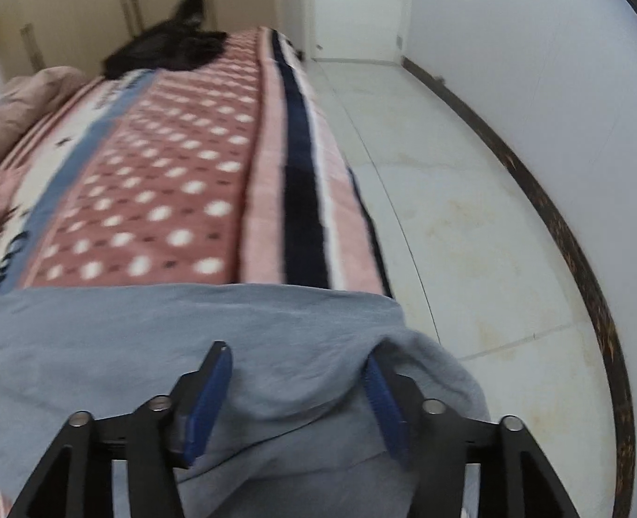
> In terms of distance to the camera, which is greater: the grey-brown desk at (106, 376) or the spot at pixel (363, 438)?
Not visible.
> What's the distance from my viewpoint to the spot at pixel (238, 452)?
4.7 in.
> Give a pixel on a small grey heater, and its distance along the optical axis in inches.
Not in frame.
